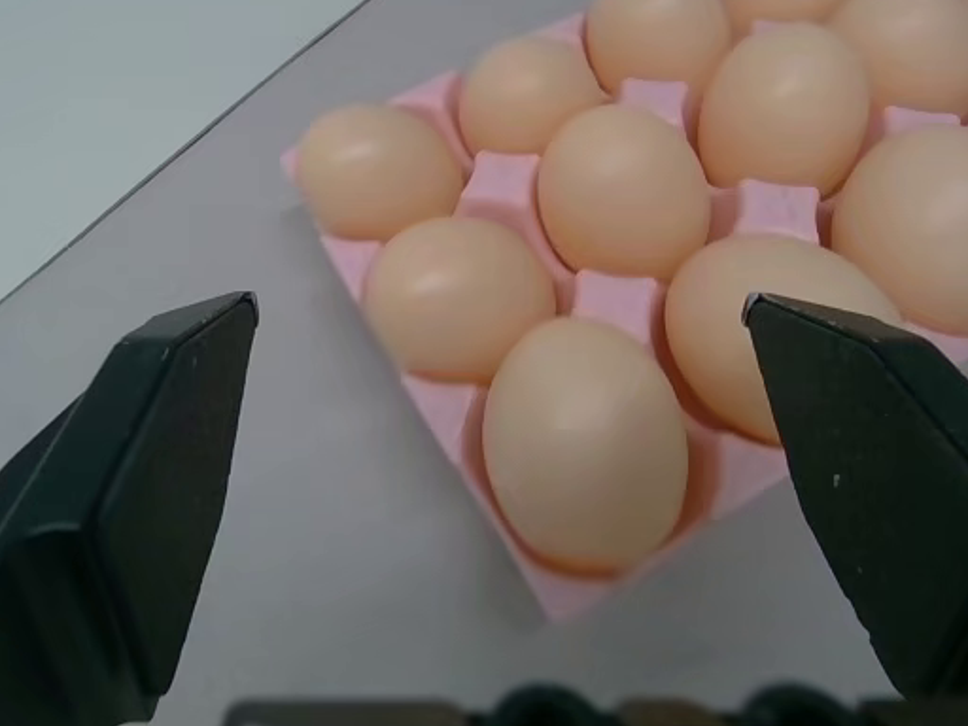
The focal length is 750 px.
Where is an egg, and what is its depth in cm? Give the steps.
Location: (585, 439)
Edge pixels: (585, 322), (585, 571)
Span in pixels = 571 - 322 = 249 px
True span ≈ 4.5 cm
Depth = focal length · true span / span in pixels = 750 · 4.5 / 249 = 13.6 cm
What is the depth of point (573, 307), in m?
0.16
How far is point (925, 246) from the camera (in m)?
0.14
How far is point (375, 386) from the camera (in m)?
0.18
